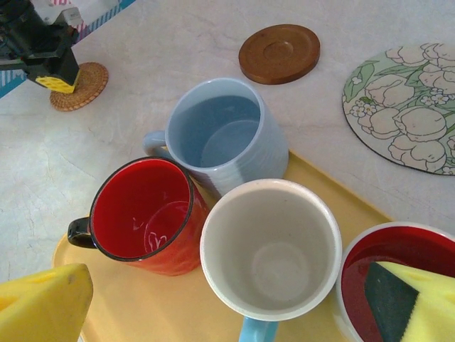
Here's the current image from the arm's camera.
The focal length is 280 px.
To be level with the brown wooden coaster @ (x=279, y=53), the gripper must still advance 34.5 centimeters.
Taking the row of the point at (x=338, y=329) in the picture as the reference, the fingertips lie above it.
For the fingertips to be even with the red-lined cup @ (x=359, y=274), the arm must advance 9.9 centimeters.
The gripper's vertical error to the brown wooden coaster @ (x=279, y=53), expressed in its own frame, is 4.9 centimeters up.
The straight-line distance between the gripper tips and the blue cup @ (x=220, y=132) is 24.0 centimeters.
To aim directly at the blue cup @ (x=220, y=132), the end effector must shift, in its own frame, down.
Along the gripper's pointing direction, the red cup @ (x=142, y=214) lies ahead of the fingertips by 16.5 centimeters.
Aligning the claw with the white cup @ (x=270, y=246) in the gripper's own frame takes 4.0 centimeters right and 10.1 centimeters down.
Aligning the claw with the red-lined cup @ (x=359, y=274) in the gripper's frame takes 10.8 centimeters right and 10.2 centimeters down.
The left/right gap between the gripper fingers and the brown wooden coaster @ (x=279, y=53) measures 7.2 centimeters right.
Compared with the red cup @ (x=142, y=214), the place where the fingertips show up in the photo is lower.
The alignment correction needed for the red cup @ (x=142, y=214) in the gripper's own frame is 8.5 centimeters left and 9.0 centimeters down.
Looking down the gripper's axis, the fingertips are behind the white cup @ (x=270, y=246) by 13.2 centimeters.
